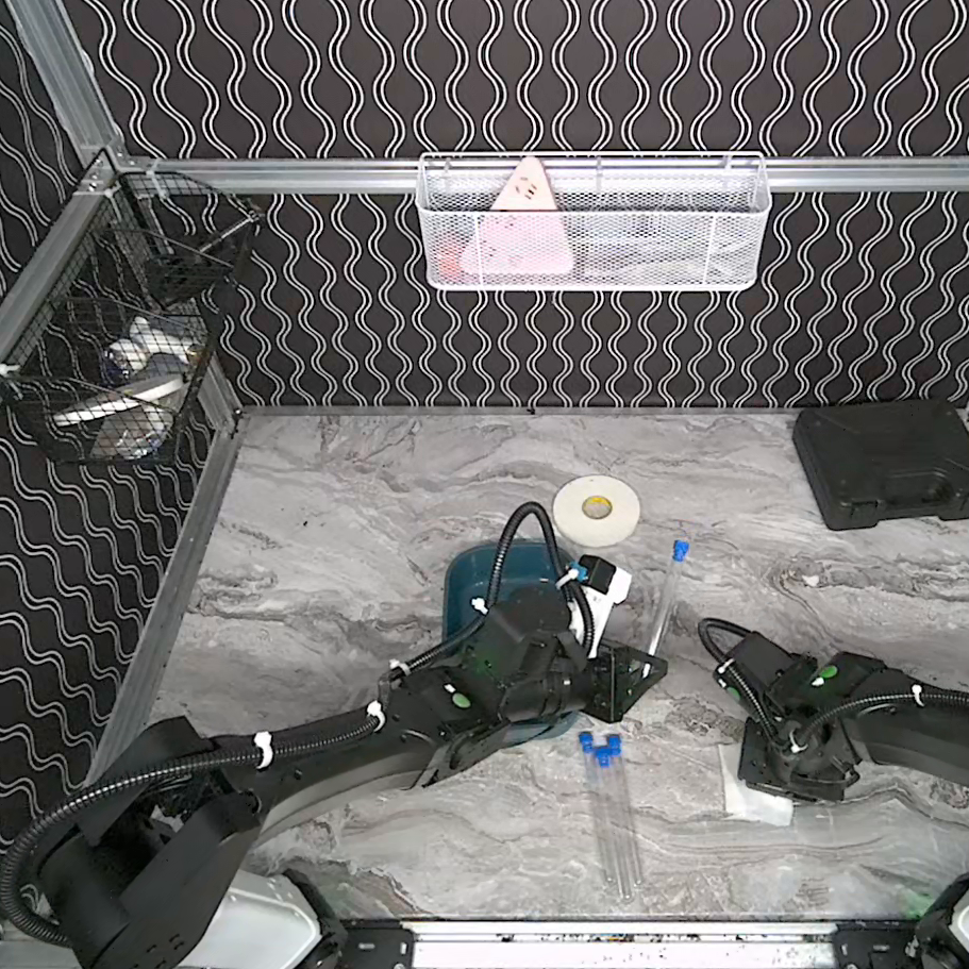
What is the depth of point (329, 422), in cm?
122.6
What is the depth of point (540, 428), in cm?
121.8
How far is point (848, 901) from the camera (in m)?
0.804
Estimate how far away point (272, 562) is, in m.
1.066
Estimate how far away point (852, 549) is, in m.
1.078
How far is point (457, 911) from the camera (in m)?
0.797
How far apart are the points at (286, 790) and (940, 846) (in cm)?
69.6
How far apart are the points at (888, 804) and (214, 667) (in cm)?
79.8
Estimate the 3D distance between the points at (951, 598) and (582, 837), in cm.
56.4
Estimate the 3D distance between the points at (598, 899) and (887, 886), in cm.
29.7
